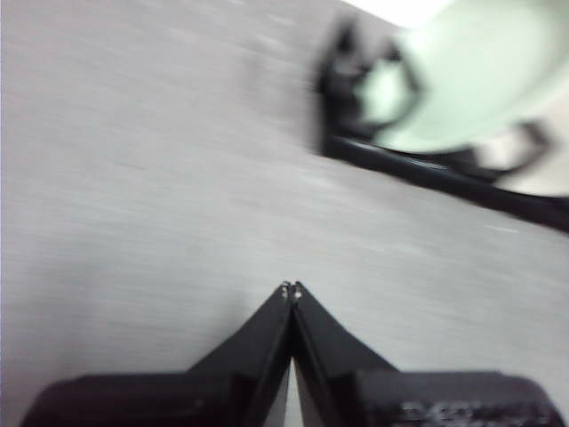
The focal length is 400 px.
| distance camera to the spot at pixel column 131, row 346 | 176 mm. |
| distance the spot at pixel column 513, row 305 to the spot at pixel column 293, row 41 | 355 mm. |
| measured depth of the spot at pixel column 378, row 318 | 245 mm. |
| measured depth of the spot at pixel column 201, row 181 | 259 mm. |
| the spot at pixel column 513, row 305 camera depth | 306 mm. |
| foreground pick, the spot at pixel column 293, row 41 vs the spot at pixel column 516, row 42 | The spot at pixel column 516, row 42. |
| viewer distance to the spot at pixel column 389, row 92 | 361 mm. |
